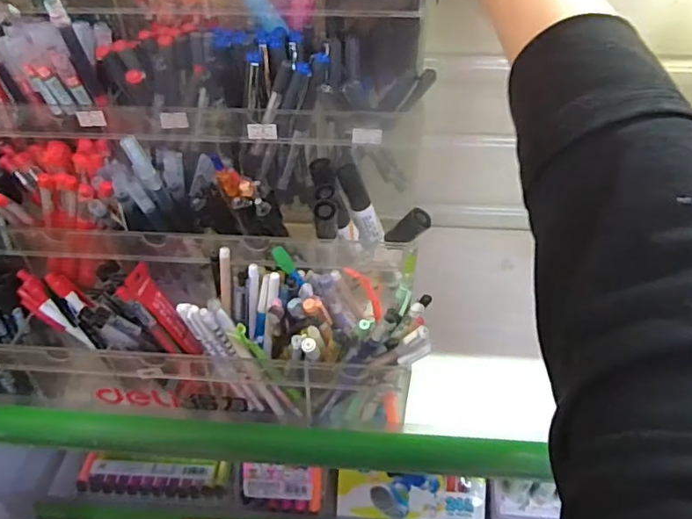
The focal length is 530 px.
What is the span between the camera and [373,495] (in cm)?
62.1

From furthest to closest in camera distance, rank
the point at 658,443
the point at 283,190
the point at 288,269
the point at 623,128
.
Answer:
the point at 283,190, the point at 288,269, the point at 623,128, the point at 658,443

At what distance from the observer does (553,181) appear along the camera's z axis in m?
0.299

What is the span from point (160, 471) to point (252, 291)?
35.2 cm

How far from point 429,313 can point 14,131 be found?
0.492m

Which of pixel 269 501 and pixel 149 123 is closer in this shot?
pixel 149 123

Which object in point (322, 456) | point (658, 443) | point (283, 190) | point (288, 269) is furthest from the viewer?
point (322, 456)

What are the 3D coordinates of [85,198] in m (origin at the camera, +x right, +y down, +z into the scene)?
(-0.187, -0.043, 0.375)

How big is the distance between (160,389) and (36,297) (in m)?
0.127

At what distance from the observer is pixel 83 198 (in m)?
0.375

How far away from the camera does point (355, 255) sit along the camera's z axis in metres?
0.433

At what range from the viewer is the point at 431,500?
0.613 m

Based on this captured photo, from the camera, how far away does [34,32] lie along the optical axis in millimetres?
388

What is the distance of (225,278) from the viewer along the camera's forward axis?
410mm

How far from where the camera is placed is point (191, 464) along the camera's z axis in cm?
64.6

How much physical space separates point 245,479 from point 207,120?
0.417 metres

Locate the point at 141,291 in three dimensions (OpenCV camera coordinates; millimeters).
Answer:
(-165, 26, 421)

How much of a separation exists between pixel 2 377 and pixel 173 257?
186mm

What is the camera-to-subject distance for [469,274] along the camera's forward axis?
656 mm

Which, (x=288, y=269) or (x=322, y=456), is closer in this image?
(x=288, y=269)

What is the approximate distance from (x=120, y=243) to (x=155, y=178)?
0.236ft

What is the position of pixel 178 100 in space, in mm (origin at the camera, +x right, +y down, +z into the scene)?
(-133, -125, 412)

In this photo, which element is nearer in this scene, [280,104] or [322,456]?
[280,104]
